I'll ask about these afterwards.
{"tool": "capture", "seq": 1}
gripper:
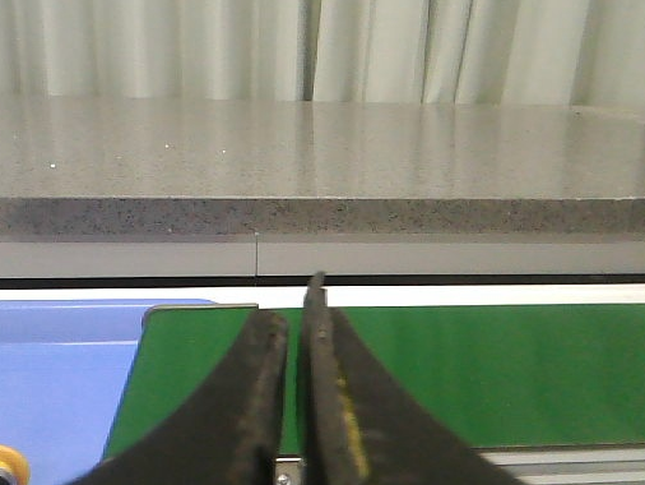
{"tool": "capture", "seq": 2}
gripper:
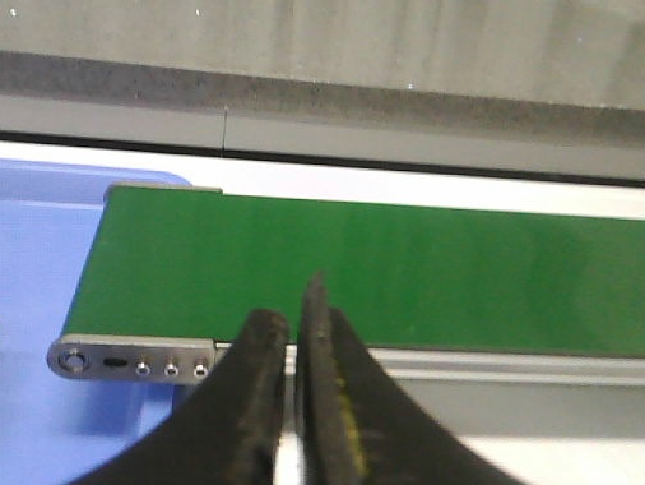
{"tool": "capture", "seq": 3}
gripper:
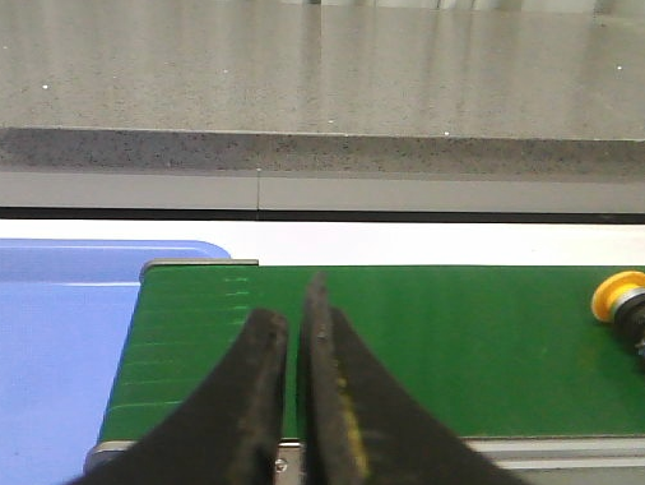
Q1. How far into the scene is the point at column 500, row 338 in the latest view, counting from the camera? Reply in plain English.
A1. The range from the camera to the point at column 500, row 338 in the latest view is 0.378 m.

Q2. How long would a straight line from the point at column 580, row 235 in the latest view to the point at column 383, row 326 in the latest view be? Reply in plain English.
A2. The vector from the point at column 580, row 235 in the latest view to the point at column 383, row 326 in the latest view has a length of 0.332 m.

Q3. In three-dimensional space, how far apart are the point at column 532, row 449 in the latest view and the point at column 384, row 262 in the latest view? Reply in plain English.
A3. From the point at column 532, row 449 in the latest view to the point at column 384, row 262 in the latest view it is 0.268 m.

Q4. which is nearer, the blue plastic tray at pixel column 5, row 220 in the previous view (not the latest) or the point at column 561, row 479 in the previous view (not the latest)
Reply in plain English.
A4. Comparing the blue plastic tray at pixel column 5, row 220 in the previous view (not the latest) and the point at column 561, row 479 in the previous view (not the latest), the smaller distance from the camera belongs to the point at column 561, row 479 in the previous view (not the latest).

